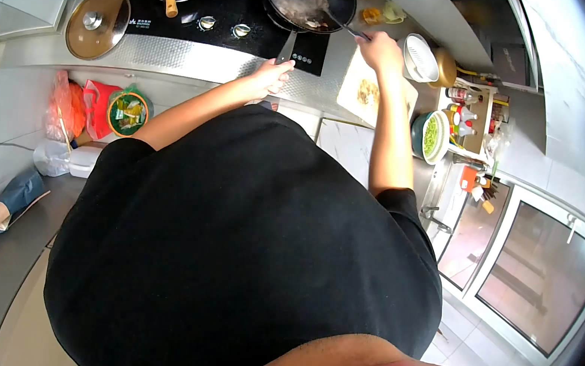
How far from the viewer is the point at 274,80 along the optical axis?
49.2 centimetres

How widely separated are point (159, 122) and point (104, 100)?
0.920 meters

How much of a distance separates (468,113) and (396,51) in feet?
3.246

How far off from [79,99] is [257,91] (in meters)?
1.054

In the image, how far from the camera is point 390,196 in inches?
15.25

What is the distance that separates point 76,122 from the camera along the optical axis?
78.5 cm

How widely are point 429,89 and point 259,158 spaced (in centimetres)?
108.2

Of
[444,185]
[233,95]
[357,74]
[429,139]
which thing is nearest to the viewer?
[233,95]

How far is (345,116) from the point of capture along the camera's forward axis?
83.5 centimetres

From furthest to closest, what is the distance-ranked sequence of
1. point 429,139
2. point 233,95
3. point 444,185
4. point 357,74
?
point 444,185
point 429,139
point 357,74
point 233,95

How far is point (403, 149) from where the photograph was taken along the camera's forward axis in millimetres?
399

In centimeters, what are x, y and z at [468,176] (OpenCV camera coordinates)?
(106.6, -2.7, 108.8)

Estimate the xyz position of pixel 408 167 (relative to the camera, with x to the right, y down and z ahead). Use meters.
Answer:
(0.225, -0.029, 0.408)

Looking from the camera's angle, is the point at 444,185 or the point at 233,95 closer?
the point at 233,95

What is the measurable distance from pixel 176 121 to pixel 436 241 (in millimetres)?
1514

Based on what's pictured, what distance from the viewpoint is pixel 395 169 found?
0.406m

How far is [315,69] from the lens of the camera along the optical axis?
0.721 m

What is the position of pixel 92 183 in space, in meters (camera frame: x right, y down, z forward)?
(-0.278, 0.005, 0.233)

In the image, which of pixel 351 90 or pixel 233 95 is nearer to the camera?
pixel 233 95

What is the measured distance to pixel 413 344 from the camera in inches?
7.39

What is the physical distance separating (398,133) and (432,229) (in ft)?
3.760

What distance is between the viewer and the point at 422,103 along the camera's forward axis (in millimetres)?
973
